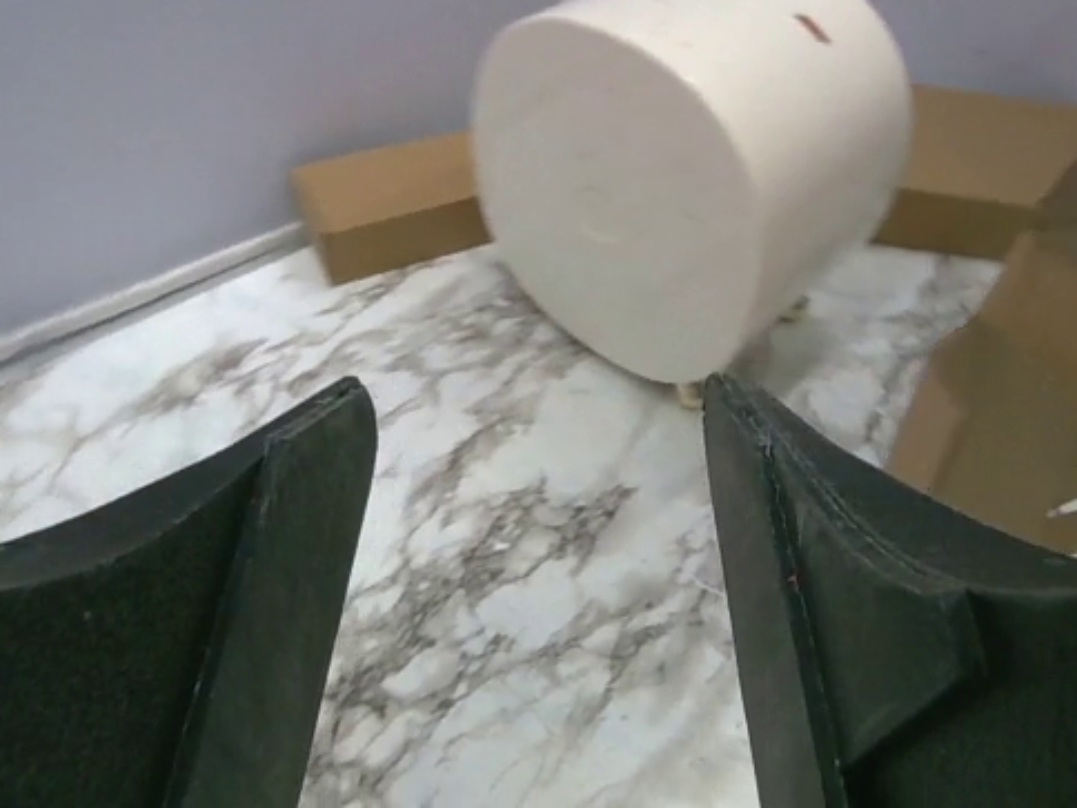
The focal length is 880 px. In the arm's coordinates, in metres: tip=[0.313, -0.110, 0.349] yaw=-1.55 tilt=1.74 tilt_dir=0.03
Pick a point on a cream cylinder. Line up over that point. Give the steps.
Cream cylinder: pixel (693, 130)
Going straight down, the gripper lands: below the image
Gap right in the image ≈ 0.076 m
Gap up in the image ≈ 0.286 m
Image right, in the arm's axes = (cos(yaw), sin(yaw)) = (cos(-1.55), sin(-1.55)) = (0.021, -1.000)
Image up, in the arm's axes = (-sin(yaw), cos(yaw)) = (1.000, 0.021)
Move = gap right × image right + gap up × image up = 0.076 × (0.021, -1.000) + 0.286 × (1.000, 0.021) = (0.288, -0.070) m
Target = tip + move = (0.313, -0.110) + (0.288, -0.070) = (0.601, -0.180) m
Distance to move = √(0.288² + (-0.070)²) = 0.296 m
Lined up to begin with (within 0.02 m)? 0.296 ≥ 0.02, so no
